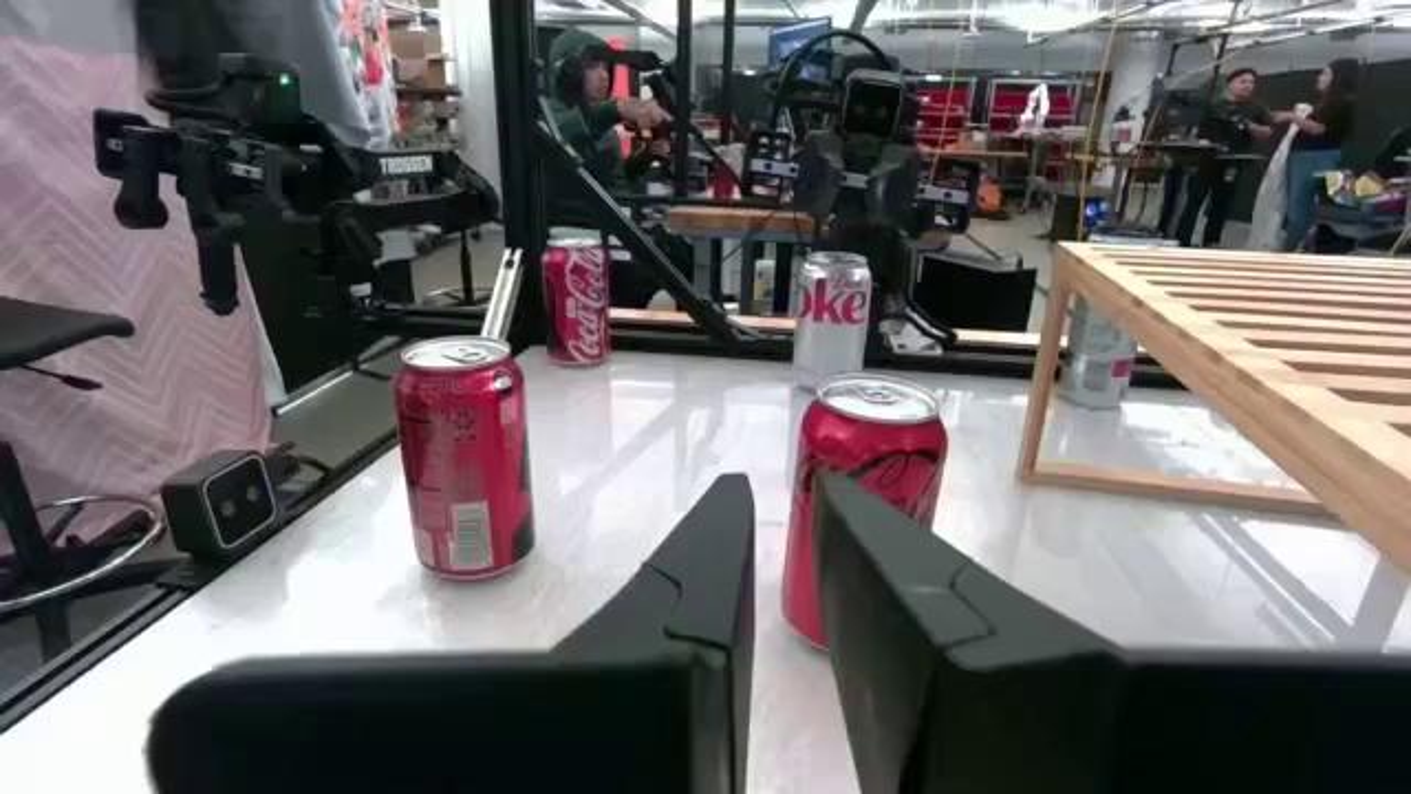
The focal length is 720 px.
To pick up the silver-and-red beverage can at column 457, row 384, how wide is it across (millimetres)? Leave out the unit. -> 61
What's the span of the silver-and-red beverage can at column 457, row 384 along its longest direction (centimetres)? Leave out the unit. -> 12.8
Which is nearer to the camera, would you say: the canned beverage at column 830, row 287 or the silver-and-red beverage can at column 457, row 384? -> silver-and-red beverage can
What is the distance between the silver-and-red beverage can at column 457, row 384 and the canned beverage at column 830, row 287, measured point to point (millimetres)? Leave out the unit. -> 374
